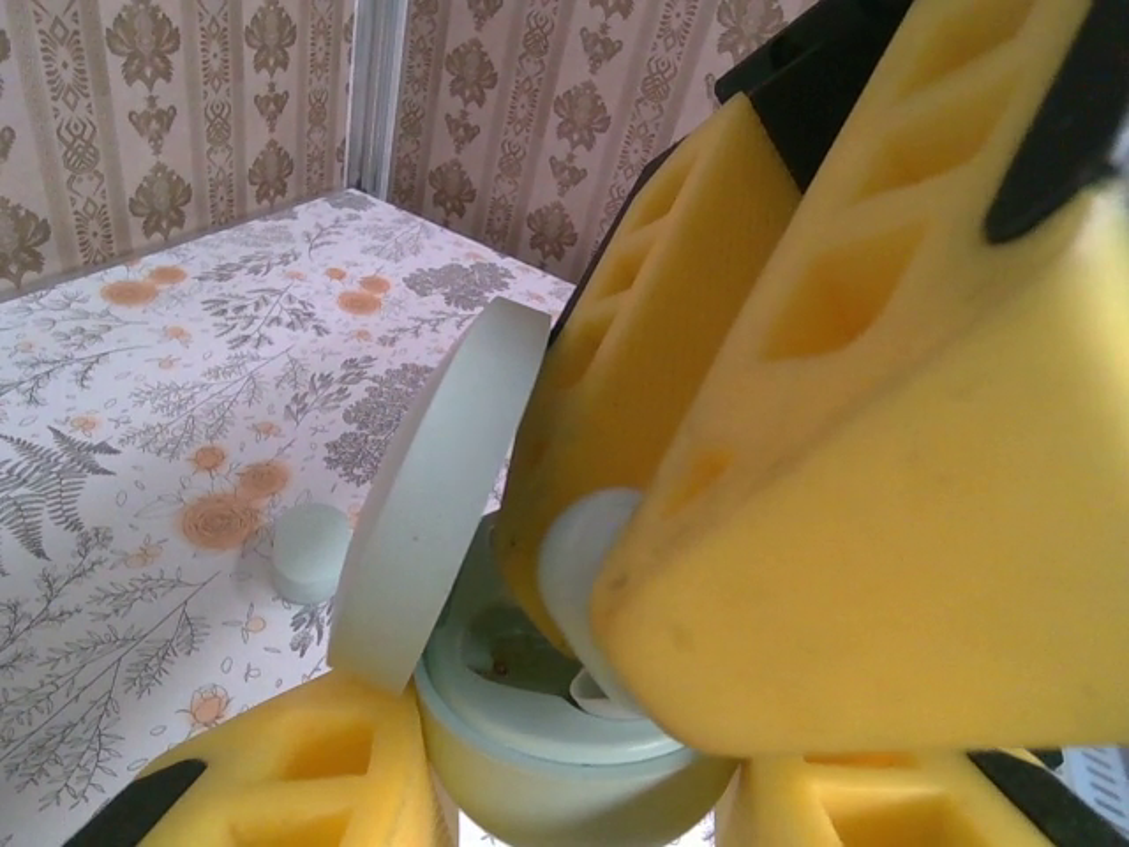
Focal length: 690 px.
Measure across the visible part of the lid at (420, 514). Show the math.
Physical size ≈ 4.1 cm
Edge pixels: (356, 672), (508, 302)
Size in the image = √((508 - 356)² + (672 - 302)²) = 400 px
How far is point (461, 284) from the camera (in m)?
0.710
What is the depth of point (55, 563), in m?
0.358
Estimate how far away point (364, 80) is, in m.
0.802
